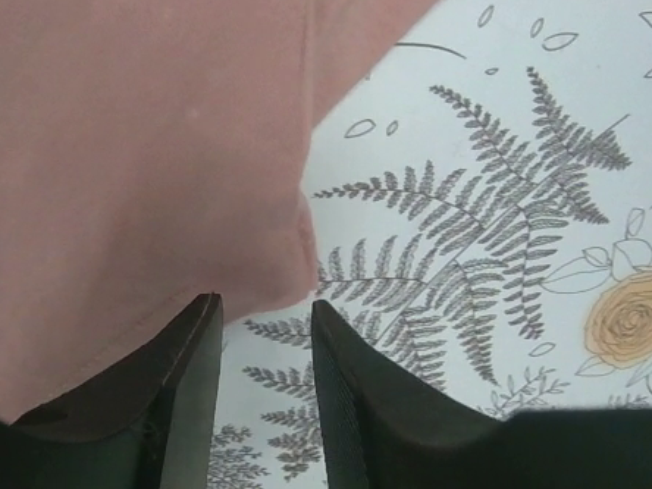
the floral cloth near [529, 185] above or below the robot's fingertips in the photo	Above
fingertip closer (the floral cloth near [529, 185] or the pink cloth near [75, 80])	The pink cloth
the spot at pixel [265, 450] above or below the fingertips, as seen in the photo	Below
